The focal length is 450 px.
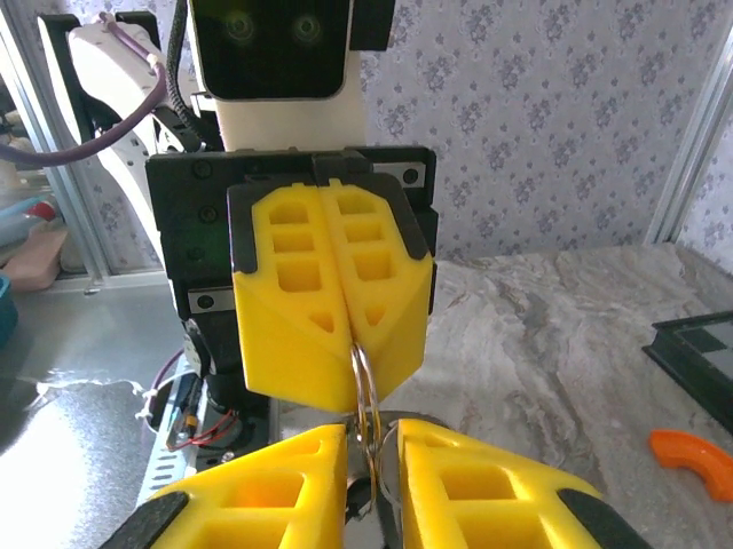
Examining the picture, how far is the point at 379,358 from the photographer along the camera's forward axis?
98 millimetres

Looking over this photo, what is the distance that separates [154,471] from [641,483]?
477mm

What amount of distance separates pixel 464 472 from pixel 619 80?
0.813 metres

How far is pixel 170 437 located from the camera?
17.83 inches

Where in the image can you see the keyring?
(364, 372)

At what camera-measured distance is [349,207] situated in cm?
13.1

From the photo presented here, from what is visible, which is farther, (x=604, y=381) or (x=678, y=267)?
(x=678, y=267)

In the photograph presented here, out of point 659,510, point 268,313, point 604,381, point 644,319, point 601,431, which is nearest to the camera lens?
point 268,313

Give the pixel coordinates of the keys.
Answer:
[386,467]

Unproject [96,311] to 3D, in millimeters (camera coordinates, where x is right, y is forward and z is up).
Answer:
(-402, 657, -54)

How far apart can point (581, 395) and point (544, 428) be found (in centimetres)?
7.3

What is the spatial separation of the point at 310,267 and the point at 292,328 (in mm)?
19

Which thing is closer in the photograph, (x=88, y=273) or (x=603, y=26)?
(x=603, y=26)

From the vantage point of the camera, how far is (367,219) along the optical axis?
12.4 centimetres

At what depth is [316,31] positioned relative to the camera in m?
0.128

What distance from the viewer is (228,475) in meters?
0.070

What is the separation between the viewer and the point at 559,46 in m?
0.661

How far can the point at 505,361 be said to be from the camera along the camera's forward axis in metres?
0.565

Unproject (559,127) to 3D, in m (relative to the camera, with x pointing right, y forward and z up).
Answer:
(0.314, 0.730, 0.243)
